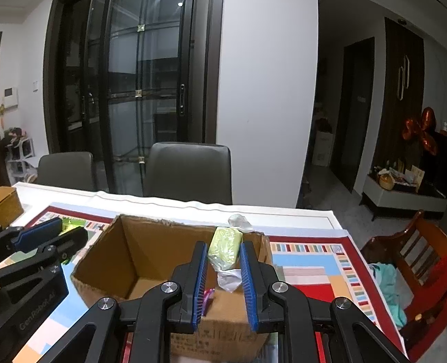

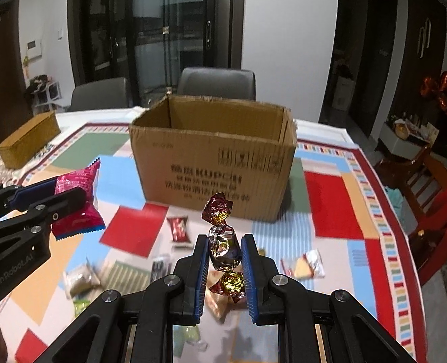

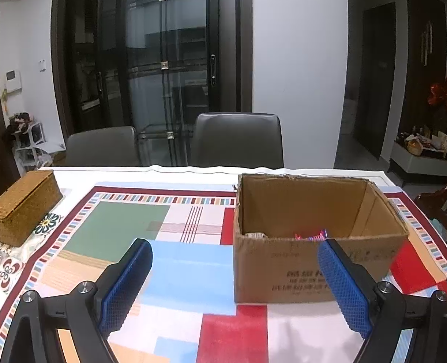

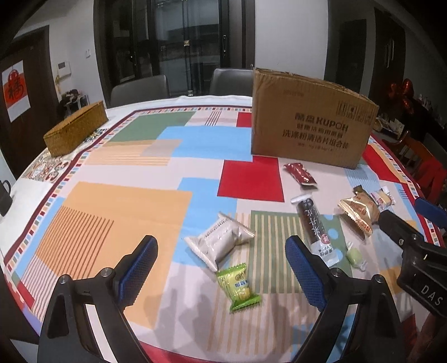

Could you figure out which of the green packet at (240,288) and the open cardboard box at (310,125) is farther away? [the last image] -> open cardboard box
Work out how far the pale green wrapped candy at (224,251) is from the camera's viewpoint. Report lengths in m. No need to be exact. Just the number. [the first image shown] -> 0.1
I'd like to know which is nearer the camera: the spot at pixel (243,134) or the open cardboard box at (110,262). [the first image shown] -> open cardboard box at (110,262)
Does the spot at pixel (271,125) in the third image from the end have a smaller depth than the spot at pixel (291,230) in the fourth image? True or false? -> false
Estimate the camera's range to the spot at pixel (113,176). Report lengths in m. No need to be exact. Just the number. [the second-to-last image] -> 0.7
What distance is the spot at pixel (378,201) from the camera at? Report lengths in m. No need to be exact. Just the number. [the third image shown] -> 0.3
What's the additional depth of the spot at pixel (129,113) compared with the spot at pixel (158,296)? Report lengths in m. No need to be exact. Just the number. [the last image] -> 0.4
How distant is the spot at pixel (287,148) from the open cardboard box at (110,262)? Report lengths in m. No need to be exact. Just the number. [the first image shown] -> 1.2
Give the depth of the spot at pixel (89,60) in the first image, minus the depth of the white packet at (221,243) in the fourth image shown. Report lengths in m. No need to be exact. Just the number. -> 1.1
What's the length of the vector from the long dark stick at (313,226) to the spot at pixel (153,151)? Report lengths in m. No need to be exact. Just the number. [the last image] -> 0.3
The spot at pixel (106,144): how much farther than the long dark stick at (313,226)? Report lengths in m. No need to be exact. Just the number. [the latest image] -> 0.2
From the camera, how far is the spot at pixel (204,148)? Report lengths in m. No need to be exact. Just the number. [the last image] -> 0.3
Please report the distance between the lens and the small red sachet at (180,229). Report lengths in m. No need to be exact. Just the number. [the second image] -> 0.3
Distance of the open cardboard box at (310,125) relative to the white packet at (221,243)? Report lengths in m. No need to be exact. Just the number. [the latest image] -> 0.2
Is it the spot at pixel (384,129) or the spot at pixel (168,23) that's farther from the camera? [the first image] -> spot at pixel (384,129)
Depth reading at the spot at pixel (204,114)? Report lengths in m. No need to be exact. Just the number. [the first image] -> 1.3
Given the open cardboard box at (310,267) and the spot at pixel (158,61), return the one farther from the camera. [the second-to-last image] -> spot at pixel (158,61)
